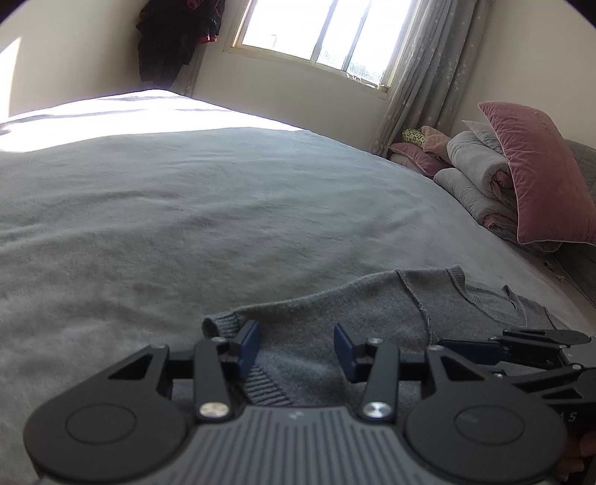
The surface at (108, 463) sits 35 millimetres from the camera.
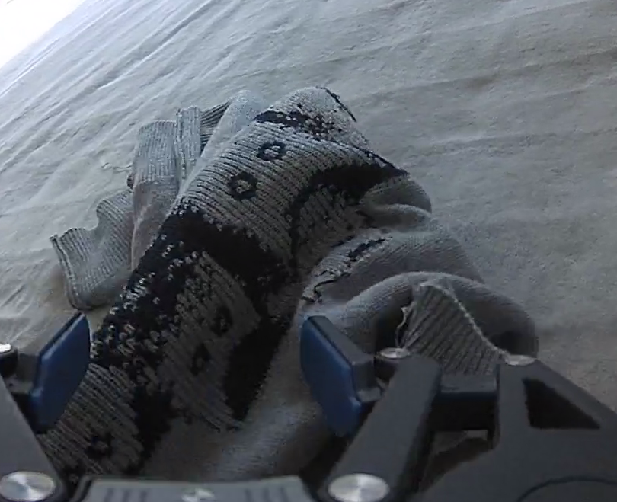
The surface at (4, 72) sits 787 millimetres from the camera.
